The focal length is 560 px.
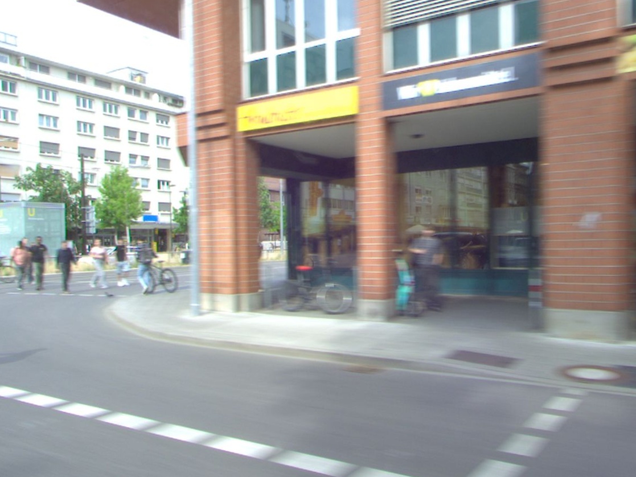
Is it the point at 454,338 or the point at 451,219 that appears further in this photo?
the point at 451,219

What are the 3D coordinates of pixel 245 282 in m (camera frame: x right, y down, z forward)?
(-1.54, 0.91, 12.24)

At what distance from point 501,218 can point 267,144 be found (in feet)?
18.8

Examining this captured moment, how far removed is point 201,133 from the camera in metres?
12.5

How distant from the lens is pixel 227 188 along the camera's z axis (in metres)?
12.1

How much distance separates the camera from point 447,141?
1268 cm

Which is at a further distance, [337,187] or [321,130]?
[337,187]

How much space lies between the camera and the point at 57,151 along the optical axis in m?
63.6

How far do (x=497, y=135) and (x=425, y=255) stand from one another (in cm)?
307

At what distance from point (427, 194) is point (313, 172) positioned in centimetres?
297

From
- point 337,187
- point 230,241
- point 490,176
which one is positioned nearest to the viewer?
point 230,241

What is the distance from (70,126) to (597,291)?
66.3 meters

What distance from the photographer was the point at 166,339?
1014 centimetres

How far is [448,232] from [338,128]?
420cm

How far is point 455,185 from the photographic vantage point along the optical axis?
13.5 meters

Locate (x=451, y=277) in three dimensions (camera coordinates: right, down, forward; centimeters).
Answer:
(332, 93, 1358)

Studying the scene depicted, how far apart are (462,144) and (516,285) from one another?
11.3 ft

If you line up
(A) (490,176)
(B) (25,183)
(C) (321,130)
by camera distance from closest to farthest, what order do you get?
(C) (321,130) < (A) (490,176) < (B) (25,183)

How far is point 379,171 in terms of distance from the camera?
10.3 meters

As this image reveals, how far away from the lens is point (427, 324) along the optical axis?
9.84m

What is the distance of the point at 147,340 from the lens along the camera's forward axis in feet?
32.5

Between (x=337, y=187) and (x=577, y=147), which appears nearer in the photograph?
(x=577, y=147)

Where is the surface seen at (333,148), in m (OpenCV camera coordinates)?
(0.41, -2.09, 13.61)
